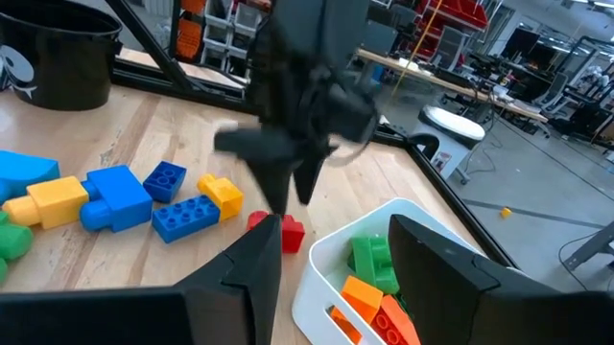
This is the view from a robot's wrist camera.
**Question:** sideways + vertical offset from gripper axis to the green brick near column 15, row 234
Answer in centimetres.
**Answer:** left 24.8 / down 7.7

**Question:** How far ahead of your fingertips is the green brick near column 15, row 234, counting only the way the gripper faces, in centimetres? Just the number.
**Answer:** 12.0

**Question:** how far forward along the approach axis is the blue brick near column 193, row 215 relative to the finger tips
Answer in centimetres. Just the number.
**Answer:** 20.2

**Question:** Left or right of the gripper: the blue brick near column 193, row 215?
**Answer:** left

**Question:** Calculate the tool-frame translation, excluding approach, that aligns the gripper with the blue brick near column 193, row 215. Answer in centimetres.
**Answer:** left 13.6 / down 10.3

